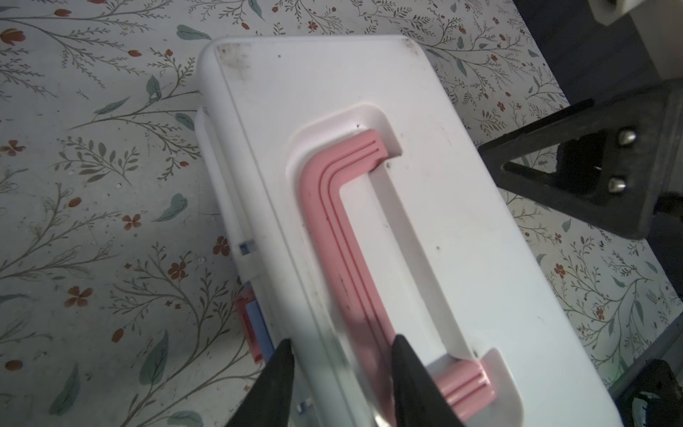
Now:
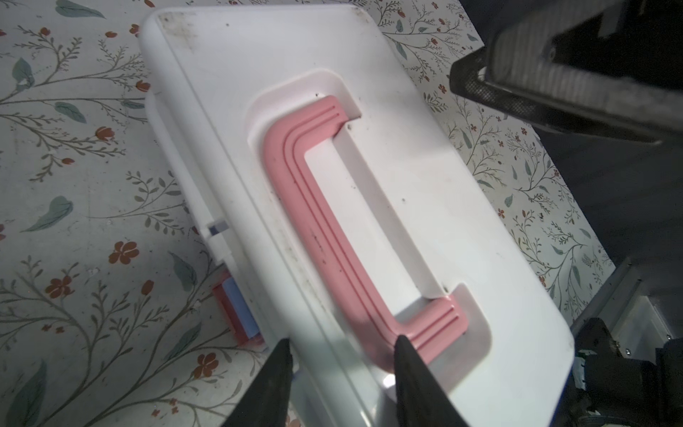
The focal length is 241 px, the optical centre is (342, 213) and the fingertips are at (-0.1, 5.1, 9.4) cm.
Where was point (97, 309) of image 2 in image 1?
[204, 292]
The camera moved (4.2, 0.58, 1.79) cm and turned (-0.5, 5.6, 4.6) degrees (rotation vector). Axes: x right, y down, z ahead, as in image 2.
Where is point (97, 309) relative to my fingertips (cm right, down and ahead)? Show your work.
Same point in image 1: (204, 292)
Lens distortion: small
Without the rotation = (204, 292) rotated by (0.5, -5.6, -4.6) degrees = (179, 307)
Parallax in x = 179 - 97 = 82 px
Pixels from centre = 179 - 342 = -163 px
Depth = (focal length × move right - pixels from centre × move ahead) / parallax = (241 × 4.2 - (-163) × 1.79) / 82 = (1012.2 - (-291.77)) / 82 = 1303.97 / 82 = 15.9 cm
Right of the camera ≈ -16.2 cm
Down from the camera ≈ 6.0 cm
From the fingertips = (right, down, depth) - fingertips = (-16.2, 6.0, 15.9) - (-0.1, 5.1, 9.4) = (-16.1, 0.9, 6.5) cm
Between the fingers? no
